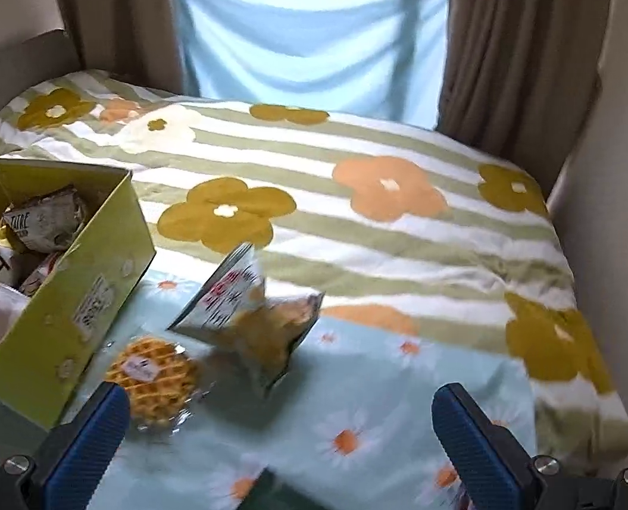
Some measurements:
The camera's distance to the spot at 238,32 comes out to 126.3 cm.
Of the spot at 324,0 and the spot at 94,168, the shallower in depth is the spot at 94,168.
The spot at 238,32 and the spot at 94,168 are 123.3 cm apart.
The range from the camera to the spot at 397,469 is 26.8 cm.
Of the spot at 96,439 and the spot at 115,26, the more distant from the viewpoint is the spot at 115,26.
